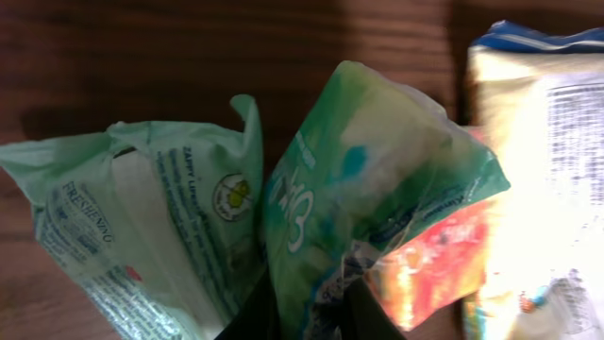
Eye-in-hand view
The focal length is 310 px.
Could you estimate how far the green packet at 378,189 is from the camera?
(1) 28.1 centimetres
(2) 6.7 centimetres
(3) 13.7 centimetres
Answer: 2
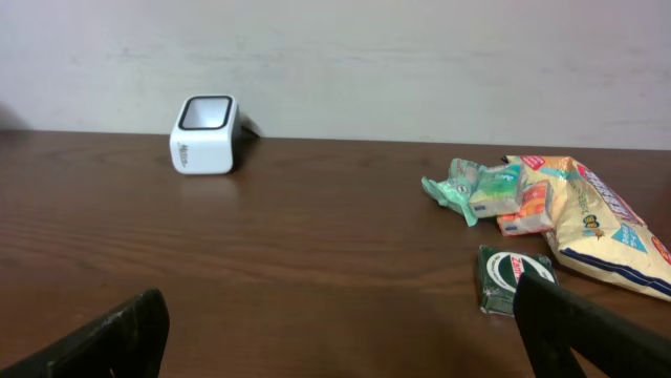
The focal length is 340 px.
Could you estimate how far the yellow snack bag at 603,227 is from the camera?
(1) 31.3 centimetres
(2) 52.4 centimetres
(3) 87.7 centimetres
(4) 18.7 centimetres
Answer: 1
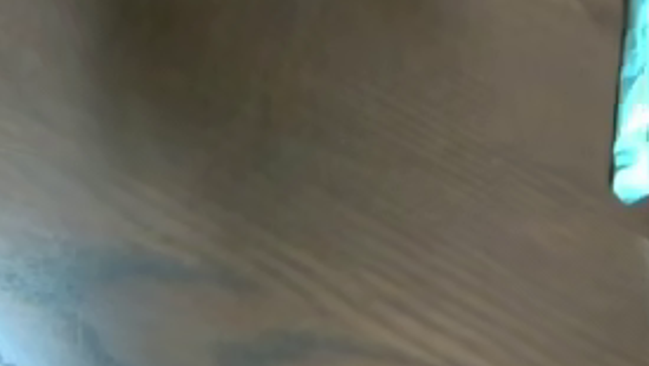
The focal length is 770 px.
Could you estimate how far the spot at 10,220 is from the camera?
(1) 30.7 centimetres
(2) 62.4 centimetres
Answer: 1
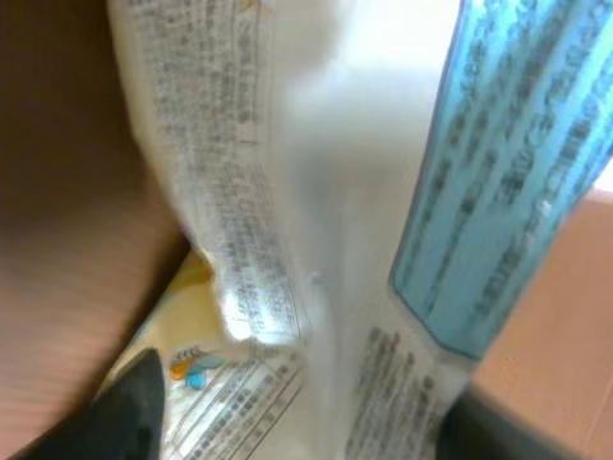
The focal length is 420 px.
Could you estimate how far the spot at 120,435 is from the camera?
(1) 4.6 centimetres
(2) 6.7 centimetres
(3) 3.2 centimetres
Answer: 2
